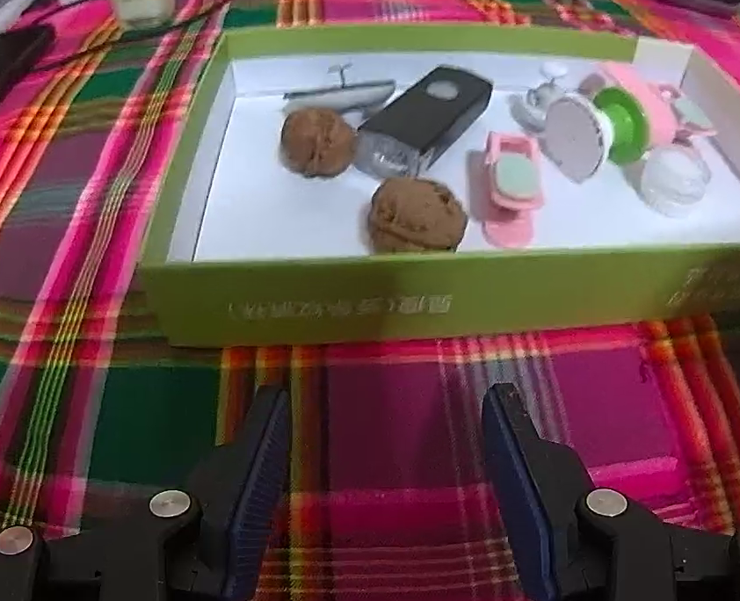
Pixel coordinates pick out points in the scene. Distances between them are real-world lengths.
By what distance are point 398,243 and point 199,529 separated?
102 millimetres

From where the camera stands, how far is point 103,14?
0.342 m

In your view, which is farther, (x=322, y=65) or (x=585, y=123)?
(x=322, y=65)

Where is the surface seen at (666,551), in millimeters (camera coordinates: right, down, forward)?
(42, 37, 64)

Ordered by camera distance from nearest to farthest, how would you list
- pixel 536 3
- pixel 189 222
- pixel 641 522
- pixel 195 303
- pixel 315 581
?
pixel 641 522
pixel 315 581
pixel 195 303
pixel 189 222
pixel 536 3

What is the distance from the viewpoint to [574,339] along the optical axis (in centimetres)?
15.7

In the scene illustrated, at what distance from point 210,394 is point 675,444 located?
0.437 feet

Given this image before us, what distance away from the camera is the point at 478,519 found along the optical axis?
124 millimetres

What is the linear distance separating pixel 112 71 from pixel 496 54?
0.713ft

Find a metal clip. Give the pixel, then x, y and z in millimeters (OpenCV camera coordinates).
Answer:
[337,92], at (-13, -80, 199)

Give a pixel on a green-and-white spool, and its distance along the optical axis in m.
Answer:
(597, 121), 0.178 m

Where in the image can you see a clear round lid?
(673, 183)

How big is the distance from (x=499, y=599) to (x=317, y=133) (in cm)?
15.7

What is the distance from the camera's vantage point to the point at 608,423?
0.458 feet

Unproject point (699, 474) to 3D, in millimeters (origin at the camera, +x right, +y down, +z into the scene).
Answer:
(92, 51, 127)

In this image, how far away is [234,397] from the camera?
0.479 feet

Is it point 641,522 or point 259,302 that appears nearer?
point 641,522

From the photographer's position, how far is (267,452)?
97 mm

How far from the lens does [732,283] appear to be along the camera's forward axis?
0.146 metres

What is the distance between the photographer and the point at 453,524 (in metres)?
0.124
